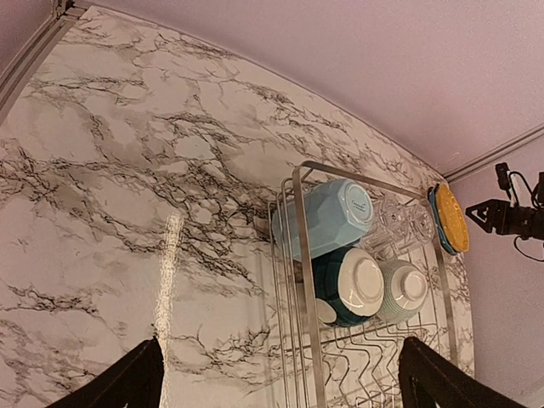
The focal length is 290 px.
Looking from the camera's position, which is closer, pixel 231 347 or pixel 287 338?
pixel 231 347

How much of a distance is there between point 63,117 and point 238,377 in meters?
0.386

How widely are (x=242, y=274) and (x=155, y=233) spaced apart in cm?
11.8

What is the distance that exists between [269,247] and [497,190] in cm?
82.4

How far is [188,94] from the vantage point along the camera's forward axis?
40.1 centimetres

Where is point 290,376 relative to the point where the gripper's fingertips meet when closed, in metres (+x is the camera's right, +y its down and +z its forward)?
(0.016, 0.165, 0.237)

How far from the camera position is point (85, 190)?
0.275 m

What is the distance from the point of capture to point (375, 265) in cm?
35.7

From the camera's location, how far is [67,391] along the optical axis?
0.626ft

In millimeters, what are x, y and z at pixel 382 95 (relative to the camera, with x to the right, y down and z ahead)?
(245, -267, 606)

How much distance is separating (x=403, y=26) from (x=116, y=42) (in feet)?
1.693

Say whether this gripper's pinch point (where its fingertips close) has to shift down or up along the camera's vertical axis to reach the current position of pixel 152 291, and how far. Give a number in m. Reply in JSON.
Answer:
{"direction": "down", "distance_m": 0.036}

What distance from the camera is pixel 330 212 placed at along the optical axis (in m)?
0.296

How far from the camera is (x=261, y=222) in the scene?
0.394m

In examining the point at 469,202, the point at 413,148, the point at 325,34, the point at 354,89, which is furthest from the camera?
the point at 469,202

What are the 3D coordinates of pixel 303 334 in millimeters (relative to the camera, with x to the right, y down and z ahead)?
(36, 171, 366)

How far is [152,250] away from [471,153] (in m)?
0.938

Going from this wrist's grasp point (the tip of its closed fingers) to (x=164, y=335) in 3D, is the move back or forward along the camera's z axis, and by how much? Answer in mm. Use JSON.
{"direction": "forward", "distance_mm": 179}

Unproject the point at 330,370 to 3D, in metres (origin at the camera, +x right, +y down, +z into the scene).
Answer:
(0.076, 0.232, 0.366)

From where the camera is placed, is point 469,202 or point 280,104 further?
point 469,202

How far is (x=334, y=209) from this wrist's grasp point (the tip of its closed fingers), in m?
0.215

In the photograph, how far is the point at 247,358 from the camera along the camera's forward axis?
1.024ft

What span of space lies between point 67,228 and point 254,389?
0.931 feet

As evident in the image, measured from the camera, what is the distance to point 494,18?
37.5 cm

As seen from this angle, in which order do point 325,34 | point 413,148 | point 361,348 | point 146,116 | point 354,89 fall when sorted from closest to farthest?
1. point 146,116
2. point 361,348
3. point 325,34
4. point 354,89
5. point 413,148

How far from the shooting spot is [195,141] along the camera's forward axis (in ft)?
1.249

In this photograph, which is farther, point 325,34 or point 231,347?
point 325,34
